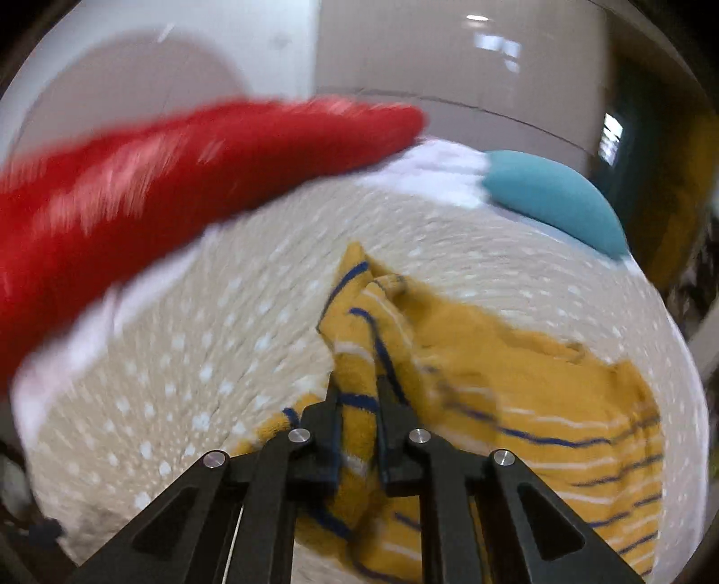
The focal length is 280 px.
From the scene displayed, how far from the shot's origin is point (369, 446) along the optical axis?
0.09m

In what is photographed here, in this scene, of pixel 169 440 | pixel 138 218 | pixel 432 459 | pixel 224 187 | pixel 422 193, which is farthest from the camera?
pixel 422 193

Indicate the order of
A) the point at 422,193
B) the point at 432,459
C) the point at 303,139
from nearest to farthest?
the point at 432,459
the point at 303,139
the point at 422,193

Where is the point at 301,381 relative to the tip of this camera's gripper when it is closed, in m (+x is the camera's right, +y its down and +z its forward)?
(-0.047, 0.024, 0.095)

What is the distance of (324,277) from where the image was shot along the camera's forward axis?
1.043 feet

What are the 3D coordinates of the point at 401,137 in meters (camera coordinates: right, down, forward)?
(0.153, -0.578, 0.794)

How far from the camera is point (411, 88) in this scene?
1432 mm

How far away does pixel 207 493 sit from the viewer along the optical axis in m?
0.05

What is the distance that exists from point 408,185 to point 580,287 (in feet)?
1.40

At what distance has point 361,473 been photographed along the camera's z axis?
0.264ft

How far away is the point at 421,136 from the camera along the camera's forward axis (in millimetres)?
1008

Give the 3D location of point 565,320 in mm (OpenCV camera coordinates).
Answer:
(267, 14, 280)

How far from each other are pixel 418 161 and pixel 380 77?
1.38 m

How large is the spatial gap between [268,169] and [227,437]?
423mm

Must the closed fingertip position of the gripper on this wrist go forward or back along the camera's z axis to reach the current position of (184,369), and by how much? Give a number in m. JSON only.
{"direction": "forward", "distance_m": 0.087}

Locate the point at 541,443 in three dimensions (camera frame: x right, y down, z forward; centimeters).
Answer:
(13.1, 9.5, 14.7)

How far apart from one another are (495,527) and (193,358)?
26.0 centimetres

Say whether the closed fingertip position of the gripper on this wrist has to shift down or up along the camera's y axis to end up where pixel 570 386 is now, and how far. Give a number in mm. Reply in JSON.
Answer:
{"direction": "down", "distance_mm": 27}

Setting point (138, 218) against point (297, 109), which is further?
point (297, 109)

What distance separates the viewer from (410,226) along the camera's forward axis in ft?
1.29

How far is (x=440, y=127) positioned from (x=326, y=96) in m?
0.91

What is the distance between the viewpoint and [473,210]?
0.46m

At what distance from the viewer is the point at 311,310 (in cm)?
28.3

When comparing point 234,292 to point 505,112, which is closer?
point 234,292

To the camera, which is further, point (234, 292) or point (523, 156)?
point (523, 156)

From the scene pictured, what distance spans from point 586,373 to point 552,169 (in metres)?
0.53

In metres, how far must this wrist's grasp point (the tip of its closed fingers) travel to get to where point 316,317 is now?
0.16
